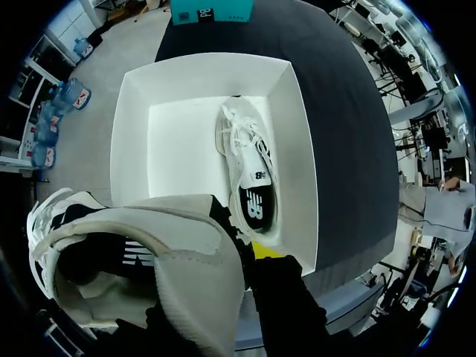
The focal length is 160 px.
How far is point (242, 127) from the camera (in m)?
0.256
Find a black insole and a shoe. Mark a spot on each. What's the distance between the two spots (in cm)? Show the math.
Black insole: pixel (256, 200), depth ~ 30.3 cm
Shoe: pixel (240, 132), depth ~ 25.7 cm
Difference in the image plane ~ 12.5 cm
Depth difference = 30.3 - 25.7 = 4.6 cm
Distance = sqrt(difference in the image plane**2 + depth difference**2) = sqrt(12.5**2 + 4.6**2) = 13.3 cm
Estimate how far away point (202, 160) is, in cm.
33.0
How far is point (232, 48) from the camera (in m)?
0.348
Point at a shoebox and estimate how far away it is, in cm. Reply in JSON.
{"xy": [164, 154], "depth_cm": 31.9}
